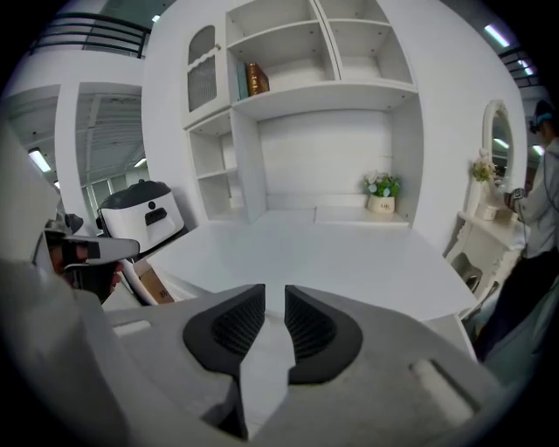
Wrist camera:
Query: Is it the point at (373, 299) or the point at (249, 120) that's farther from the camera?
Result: point at (249, 120)
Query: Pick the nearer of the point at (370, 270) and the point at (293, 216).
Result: point at (370, 270)
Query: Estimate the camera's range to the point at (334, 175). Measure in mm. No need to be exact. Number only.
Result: 619
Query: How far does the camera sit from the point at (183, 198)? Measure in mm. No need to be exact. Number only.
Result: 1019
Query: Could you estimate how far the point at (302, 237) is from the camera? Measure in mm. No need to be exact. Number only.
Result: 446
